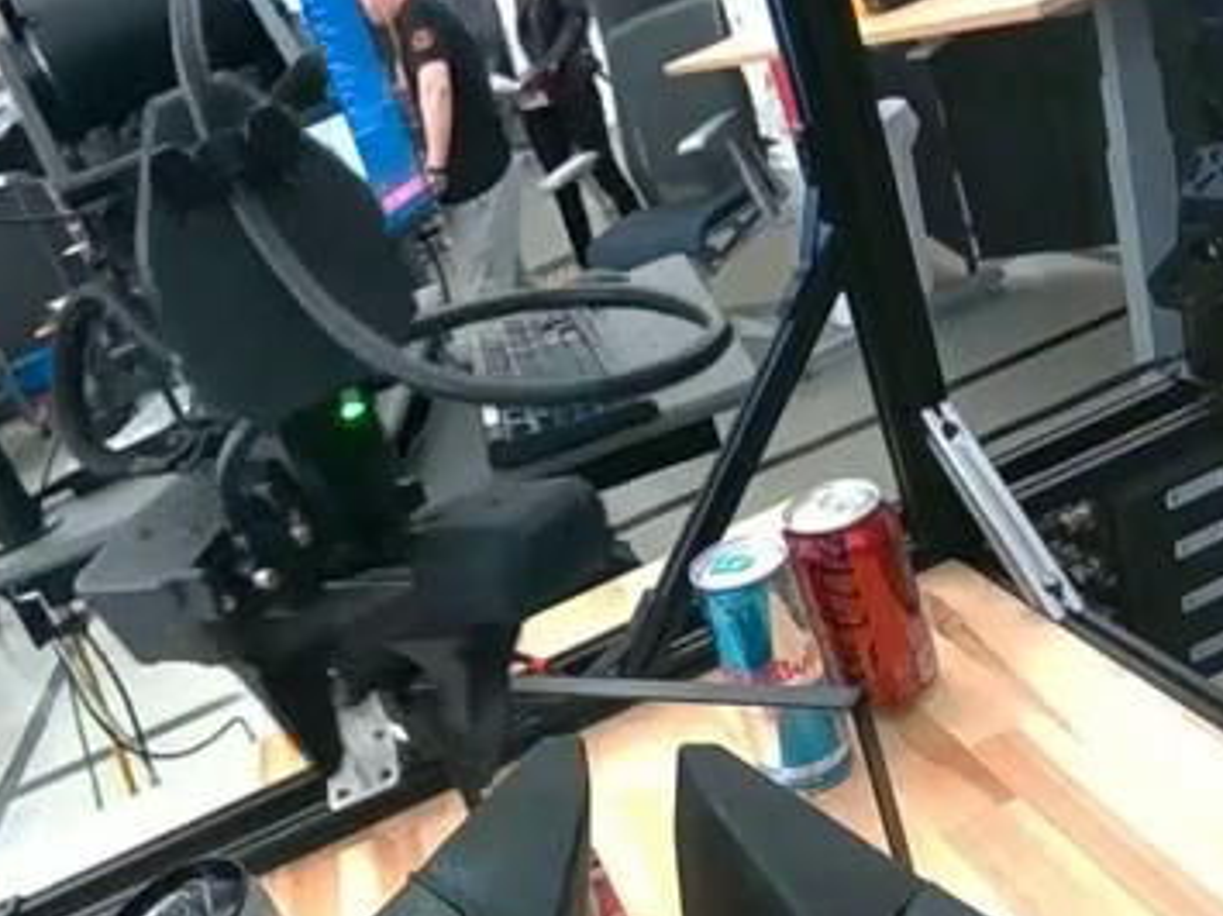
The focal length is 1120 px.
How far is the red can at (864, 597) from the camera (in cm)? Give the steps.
Physical span ≈ 13.1 cm
Edges: (829, 483), (898, 707)
Apparent span = √((898 - 829)² + (707 - 483)²) = 234 px
Distance from the camera = focal length × physical span / apparent span = 1120 × 13.1 / 234 = 62.7 cm
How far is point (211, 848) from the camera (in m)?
0.76
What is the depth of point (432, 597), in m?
0.33
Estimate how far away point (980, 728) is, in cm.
59.1
